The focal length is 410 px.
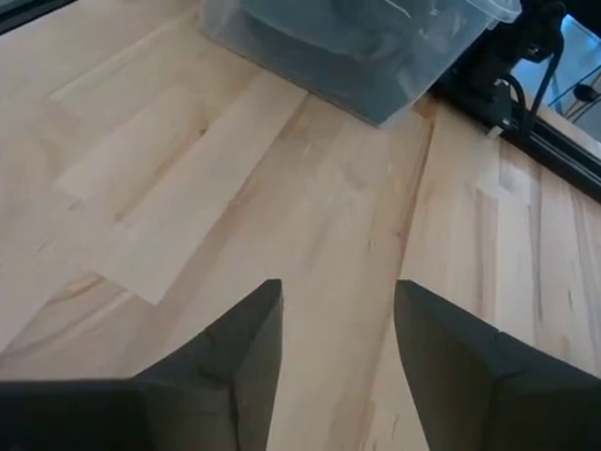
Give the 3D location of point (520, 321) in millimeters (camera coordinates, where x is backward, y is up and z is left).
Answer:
(-344, -83, -189)

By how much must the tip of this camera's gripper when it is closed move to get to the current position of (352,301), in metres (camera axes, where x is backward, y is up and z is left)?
(-0.175, -0.034, -0.025)

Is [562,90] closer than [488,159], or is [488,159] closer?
[488,159]

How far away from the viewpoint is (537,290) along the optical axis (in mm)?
376

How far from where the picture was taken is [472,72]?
19.22 inches

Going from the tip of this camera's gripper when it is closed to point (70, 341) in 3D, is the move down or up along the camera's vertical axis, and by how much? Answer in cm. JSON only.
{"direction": "down", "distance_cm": 3.8}

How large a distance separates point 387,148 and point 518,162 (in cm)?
21.4

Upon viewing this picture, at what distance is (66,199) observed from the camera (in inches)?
9.43

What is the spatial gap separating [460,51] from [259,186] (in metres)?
0.20

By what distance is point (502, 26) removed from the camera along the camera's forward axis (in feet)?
1.47

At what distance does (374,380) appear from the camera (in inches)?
10.15

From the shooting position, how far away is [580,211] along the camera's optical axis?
0.50 m

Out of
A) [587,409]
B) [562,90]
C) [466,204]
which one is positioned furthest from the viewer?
[562,90]

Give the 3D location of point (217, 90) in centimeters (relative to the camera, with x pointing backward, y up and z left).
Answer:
(-34.4, 11.4, 7.0)

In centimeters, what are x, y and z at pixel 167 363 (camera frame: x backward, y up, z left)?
(-6.3, -2.1, 2.1)

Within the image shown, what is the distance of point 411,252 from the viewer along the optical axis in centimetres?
33.4

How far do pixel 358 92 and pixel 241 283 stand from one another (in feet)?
0.74

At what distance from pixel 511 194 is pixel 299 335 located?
0.33m

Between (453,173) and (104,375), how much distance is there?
0.37 meters

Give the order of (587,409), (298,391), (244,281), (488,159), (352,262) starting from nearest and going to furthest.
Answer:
(587,409) → (298,391) → (244,281) → (352,262) → (488,159)

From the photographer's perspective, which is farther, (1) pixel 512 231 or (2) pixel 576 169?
(2) pixel 576 169

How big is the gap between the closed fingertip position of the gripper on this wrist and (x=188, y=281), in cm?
15.6

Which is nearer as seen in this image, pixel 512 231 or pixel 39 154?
pixel 39 154

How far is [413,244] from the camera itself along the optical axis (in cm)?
34.0

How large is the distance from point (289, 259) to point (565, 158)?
0.45m

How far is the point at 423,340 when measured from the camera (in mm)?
85

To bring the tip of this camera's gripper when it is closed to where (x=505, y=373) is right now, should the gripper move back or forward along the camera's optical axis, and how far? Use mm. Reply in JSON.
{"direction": "back", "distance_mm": 49}
